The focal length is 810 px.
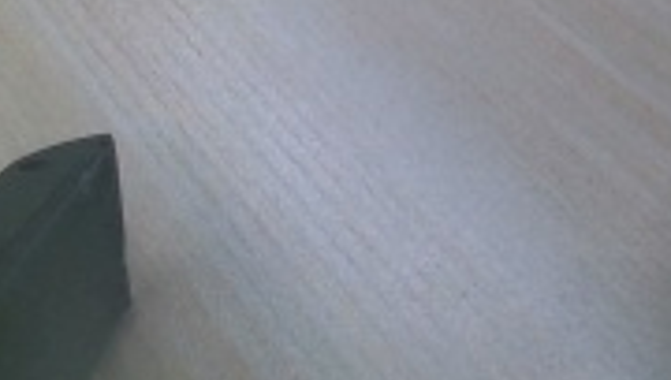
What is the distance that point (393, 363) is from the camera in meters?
0.10

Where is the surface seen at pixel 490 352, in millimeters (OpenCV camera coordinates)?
(19, 20, 101)

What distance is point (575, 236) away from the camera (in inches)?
4.18

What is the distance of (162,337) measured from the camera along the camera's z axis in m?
0.10

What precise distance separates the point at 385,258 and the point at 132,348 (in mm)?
34

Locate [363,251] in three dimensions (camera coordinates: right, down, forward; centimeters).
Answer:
(0.4, 0.8, 10.7)

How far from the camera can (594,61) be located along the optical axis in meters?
0.12

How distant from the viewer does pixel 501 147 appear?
0.368ft

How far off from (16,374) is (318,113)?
0.197ft

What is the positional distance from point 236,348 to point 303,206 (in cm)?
2.0

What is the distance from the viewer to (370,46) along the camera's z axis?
0.12 meters

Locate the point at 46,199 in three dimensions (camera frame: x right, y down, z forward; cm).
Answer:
(-2.6, 0.1, 7.3)

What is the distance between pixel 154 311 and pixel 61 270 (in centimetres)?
3.2

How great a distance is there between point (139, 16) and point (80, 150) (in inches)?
1.87

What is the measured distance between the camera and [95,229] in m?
0.08

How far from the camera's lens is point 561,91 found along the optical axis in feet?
0.38

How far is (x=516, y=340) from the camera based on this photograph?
0.10 m

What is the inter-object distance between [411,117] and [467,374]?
0.04 m
